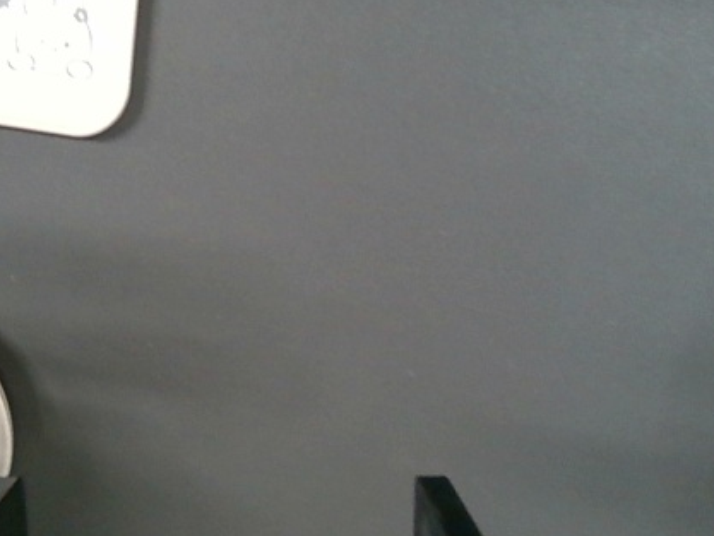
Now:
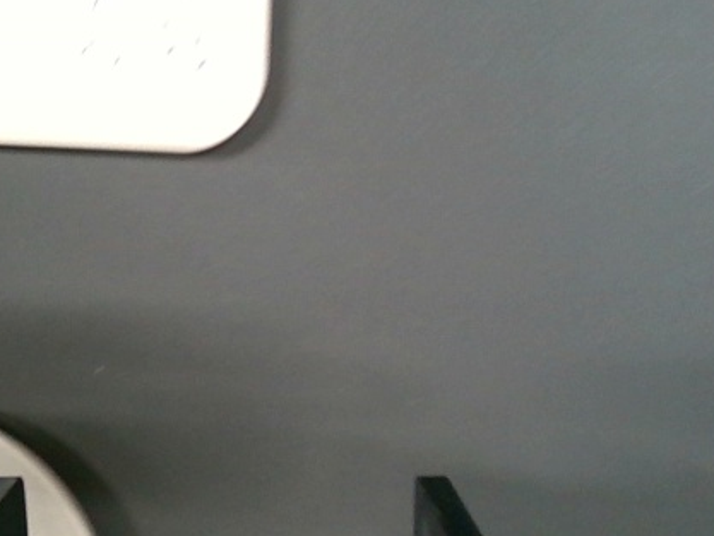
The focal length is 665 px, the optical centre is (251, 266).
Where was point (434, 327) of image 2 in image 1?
[233, 270]
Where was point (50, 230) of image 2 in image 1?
out of view
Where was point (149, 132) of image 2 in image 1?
[52, 120]
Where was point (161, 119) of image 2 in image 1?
[60, 111]
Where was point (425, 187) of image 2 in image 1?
[232, 175]
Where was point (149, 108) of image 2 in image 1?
[52, 103]
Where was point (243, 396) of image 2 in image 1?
[109, 305]
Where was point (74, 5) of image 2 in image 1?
[3, 24]
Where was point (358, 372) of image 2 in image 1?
[184, 295]
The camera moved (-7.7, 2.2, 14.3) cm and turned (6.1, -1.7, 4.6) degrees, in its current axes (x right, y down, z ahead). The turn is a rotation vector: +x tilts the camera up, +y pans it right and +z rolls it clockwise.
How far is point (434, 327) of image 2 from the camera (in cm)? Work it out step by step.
Same point in image 1: (233, 270)
Lens distortion: small
Corrected for the turn = (233, 270) rotated by (-6.1, 1.7, -4.6) degrees = (256, 342)
Disparity in x = 256 − 434 = -178 px
Pixels from centre = 256 − 251 = 5 px
Depth = (focal length × move right − pixels from centre × move ahead) / disparity = (665 × (-7.7) − 5 × 14.3) / (-178) = (-5120.5 − 71.5) / (-178) = -5192 / (-178) = 29.2 cm
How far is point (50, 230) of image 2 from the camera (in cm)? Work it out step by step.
Same point in image 1: out of view, so can't triangulate
Depth by eye ≈ 32.2 cm
